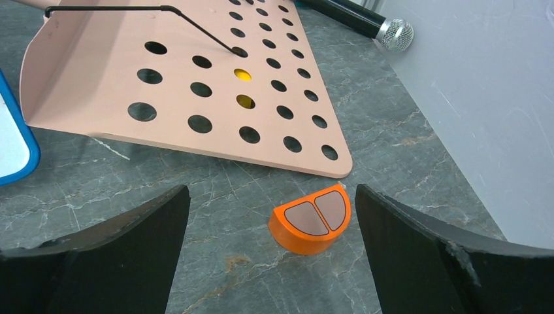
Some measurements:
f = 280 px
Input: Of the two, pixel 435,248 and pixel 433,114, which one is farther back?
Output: pixel 433,114
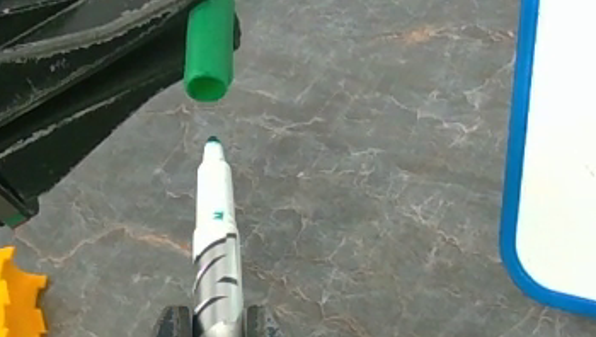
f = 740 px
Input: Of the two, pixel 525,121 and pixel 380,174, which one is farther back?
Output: pixel 380,174
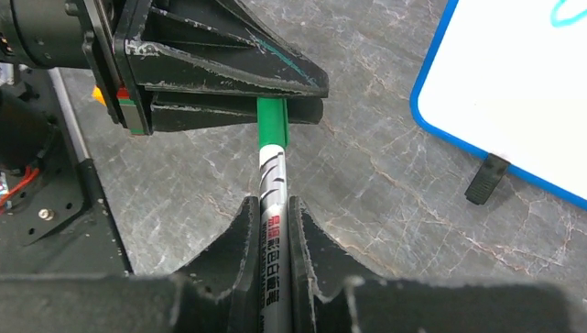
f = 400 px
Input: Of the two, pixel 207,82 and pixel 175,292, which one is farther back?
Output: pixel 207,82
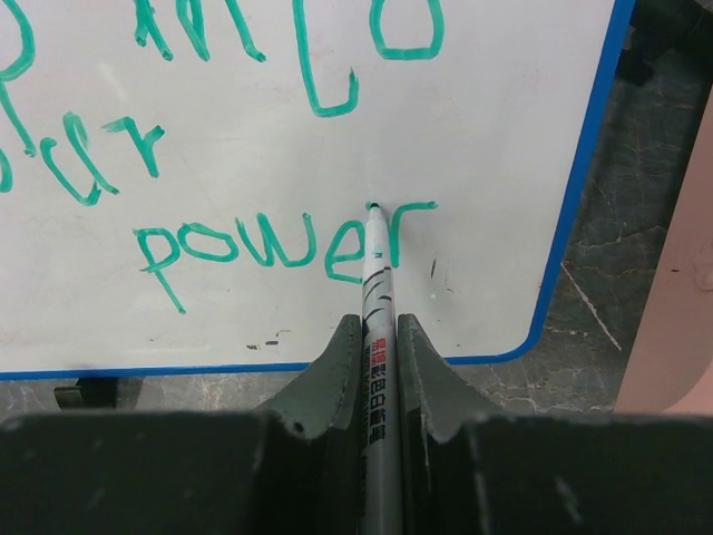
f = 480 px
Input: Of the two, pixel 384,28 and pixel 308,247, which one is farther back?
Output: pixel 308,247
